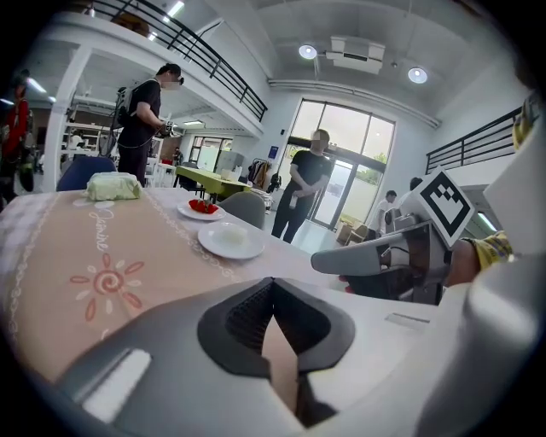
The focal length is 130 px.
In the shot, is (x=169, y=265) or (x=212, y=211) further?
(x=212, y=211)

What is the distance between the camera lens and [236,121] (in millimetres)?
3303

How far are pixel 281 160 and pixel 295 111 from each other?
1.849 meters

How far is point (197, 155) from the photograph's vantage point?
16.135 ft

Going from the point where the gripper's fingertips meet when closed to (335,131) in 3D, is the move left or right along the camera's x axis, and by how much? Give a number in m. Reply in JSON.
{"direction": "right", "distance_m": 2.039}

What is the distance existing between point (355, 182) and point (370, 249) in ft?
14.485

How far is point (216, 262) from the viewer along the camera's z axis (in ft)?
0.665

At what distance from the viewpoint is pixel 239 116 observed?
127.78 inches

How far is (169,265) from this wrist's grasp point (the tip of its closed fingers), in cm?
17.0

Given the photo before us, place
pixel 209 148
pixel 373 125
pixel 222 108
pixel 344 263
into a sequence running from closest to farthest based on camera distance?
pixel 344 263
pixel 222 108
pixel 373 125
pixel 209 148

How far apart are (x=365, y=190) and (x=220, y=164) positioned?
5349mm

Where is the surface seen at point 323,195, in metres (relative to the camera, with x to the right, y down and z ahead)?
(1.619, -0.651, 3.945)

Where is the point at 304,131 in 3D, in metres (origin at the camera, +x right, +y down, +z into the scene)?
(1.057, -2.880, 3.887)

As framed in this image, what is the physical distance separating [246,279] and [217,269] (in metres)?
0.050

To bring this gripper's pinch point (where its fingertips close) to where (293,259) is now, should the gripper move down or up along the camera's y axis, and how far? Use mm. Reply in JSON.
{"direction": "down", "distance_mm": 49}

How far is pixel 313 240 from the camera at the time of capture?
279.3 cm

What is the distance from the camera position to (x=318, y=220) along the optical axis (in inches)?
160.31

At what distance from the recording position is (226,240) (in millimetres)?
275

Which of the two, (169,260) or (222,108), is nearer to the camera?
(169,260)

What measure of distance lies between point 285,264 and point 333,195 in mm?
4107

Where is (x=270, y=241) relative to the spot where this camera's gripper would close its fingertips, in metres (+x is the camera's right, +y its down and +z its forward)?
(-0.016, 0.014, 0.235)

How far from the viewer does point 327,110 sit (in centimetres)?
349.5

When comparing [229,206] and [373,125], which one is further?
[373,125]

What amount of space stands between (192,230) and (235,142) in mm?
5477

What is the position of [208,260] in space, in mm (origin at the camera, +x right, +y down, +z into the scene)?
(-109, 76, 199)

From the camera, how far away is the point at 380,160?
317.8 cm

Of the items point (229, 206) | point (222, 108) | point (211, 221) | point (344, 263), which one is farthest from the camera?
point (222, 108)
